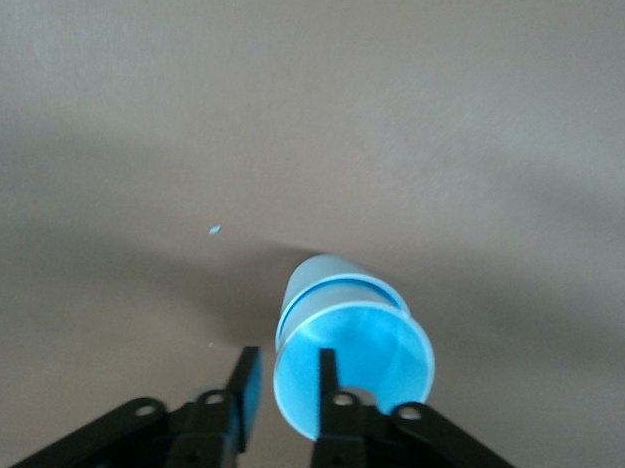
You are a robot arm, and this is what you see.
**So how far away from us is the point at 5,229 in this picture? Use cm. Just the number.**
26

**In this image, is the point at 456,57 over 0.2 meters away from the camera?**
Yes.

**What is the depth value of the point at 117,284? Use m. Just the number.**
0.28

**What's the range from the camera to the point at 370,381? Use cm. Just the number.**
21

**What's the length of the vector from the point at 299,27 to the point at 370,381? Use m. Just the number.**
0.23

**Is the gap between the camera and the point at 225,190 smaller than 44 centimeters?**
Yes.

